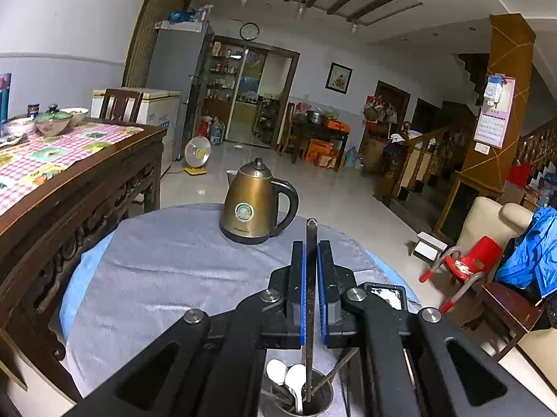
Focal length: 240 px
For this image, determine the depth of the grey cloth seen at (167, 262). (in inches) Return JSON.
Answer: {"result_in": 19.2}
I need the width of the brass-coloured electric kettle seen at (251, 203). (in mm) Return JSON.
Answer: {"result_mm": 206}
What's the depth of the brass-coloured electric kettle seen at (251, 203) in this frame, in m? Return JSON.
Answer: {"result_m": 0.644}
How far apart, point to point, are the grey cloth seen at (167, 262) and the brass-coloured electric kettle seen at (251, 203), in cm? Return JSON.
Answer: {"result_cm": 27.3}
